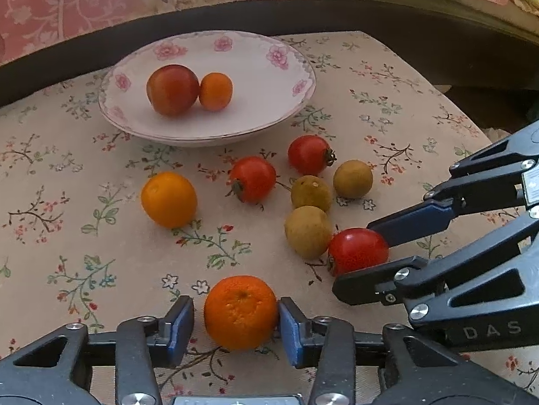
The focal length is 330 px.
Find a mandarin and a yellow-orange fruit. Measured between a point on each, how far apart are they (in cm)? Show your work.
Mandarin: pixel (240, 312), depth ≈ 13.5 cm
Yellow-orange fruit: pixel (169, 198), depth ≈ 18.3 cm
Difference in the image plane ≈ 6.5 cm
Depth difference = 18.3 − 13.5 = 4.8 cm
Straight-line distance = √(difference in the image plane² + depth difference²) = √(6.5² + 4.8²) = 8.1 cm
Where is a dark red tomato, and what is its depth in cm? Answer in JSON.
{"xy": [172, 90], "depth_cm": 23.2}
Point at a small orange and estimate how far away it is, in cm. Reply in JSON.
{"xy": [215, 91], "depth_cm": 23.9}
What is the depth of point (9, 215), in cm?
20.8
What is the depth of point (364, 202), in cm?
21.2
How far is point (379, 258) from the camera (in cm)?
16.5
